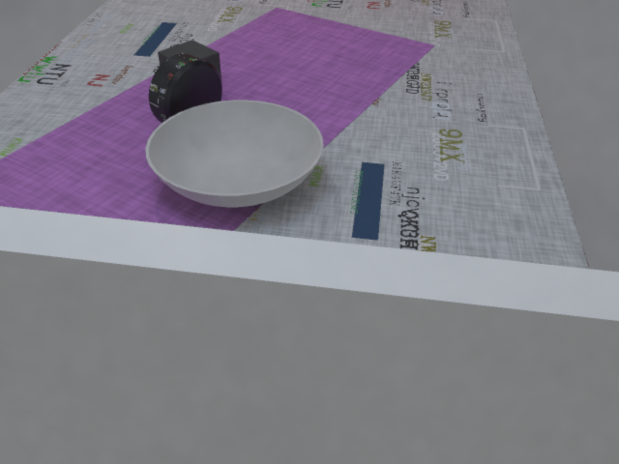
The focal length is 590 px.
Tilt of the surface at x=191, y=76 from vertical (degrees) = 0
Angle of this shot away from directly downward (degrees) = 49
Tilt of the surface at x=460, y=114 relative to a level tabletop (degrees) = 0
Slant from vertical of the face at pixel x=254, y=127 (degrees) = 43
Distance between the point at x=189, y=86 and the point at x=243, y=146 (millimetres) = 88
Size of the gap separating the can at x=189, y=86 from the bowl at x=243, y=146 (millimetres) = 13
